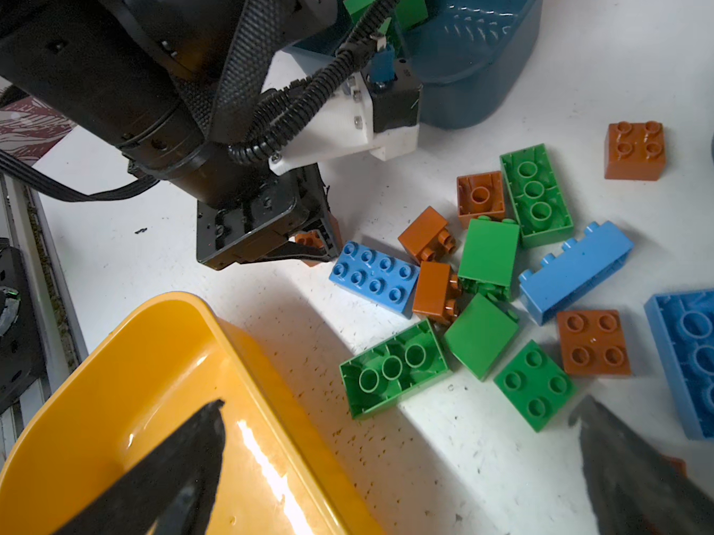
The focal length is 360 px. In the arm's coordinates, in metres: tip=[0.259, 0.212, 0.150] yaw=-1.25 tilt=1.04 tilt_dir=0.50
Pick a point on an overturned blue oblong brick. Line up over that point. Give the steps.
Overturned blue oblong brick: at (711, 361)
Spot straight below the gripper: (472, 434)
Offset right in the image ≈ 0.125 m
Offset up in the image ≈ 0.027 m
Image right, in the arm's axes = (cos(yaw), sin(yaw)) = (cos(-1.25), sin(-1.25)) = (0.315, -0.949)
Image up, in the arm's axes = (-sin(yaw), cos(yaw)) = (0.949, 0.315)
Move = offset right × image right + offset up × image up = 0.125 × (0.315, -0.949) + 0.027 × (0.949, 0.315) = (0.065, -0.110) m
Target = tip + move = (0.259, 0.212) + (0.065, -0.110) = (0.324, 0.102) m
Length of the move = √(0.065² + (-0.110)²) = 0.128 m
Lined up before the move (within 0.02 m)? 0.128 ≥ 0.02, so no
